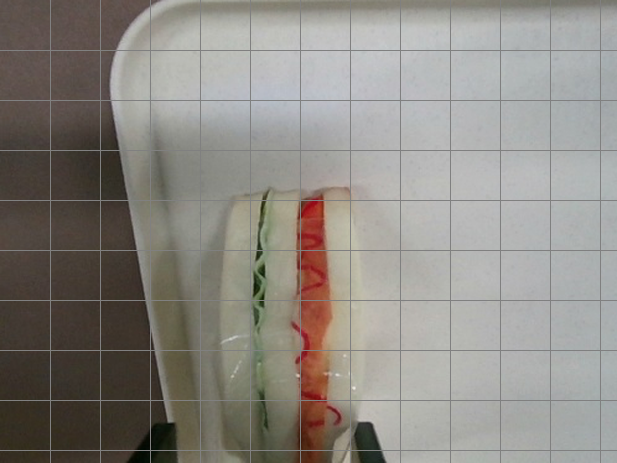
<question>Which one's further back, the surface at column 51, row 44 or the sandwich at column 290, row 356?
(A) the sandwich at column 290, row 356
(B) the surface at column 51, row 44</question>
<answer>B</answer>
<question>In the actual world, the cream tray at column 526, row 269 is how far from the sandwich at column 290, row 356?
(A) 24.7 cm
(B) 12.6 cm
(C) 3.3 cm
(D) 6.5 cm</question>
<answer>B</answer>
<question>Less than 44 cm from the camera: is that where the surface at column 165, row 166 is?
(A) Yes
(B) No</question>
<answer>A</answer>
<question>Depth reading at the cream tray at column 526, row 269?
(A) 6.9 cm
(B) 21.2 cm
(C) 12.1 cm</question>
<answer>B</answer>
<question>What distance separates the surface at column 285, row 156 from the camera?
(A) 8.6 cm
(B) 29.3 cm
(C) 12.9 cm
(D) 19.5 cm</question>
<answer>D</answer>
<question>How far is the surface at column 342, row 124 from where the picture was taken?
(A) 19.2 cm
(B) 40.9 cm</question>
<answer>A</answer>
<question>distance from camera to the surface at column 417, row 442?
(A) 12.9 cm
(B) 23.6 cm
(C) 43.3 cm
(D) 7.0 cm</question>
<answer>B</answer>
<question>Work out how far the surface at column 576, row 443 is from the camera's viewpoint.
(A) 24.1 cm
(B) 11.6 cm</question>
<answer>A</answer>
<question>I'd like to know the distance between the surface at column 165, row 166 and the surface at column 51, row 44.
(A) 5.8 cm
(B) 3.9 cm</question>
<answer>A</answer>
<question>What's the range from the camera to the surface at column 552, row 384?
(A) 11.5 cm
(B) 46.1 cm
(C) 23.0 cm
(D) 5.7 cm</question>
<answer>C</answer>
